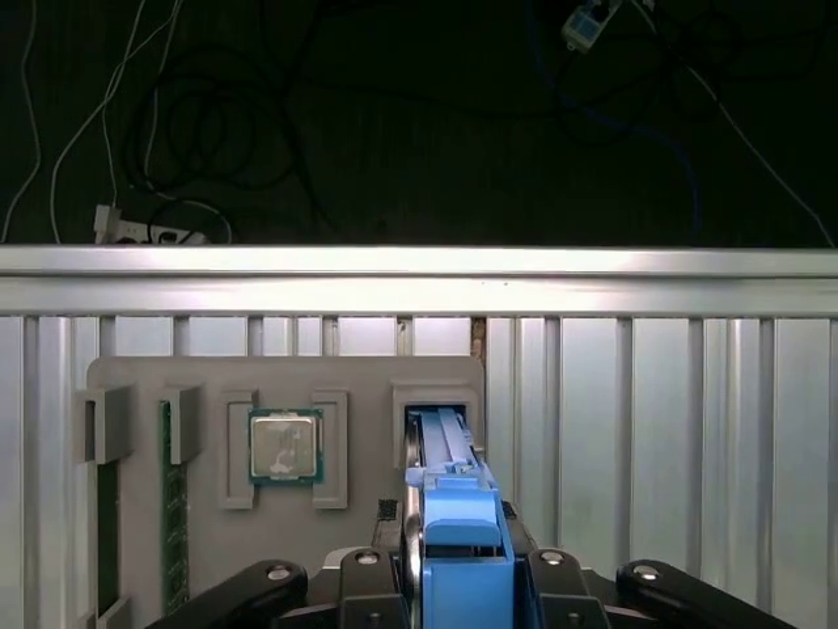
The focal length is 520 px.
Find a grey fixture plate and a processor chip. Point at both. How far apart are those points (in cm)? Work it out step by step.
Grey fixture plate: at (355, 379), depth: about 26.9 cm
Processor chip: at (286, 446), depth: about 25.6 cm
Gap across the image: about 4.6 cm
Depth gap = 26.9 - 25.6 = 1.3 cm
Total distance = sqrt(gap across the image^2 + depth gap^2) = sqrt(4.6^2 + 1.3^2) = 4.8 cm
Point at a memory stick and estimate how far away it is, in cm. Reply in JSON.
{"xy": [166, 505], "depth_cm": 24.8}
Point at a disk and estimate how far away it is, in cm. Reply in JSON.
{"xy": [460, 524], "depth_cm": 11.9}
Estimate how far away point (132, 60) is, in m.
1.10
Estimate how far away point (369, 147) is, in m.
1.10
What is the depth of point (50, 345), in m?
0.27
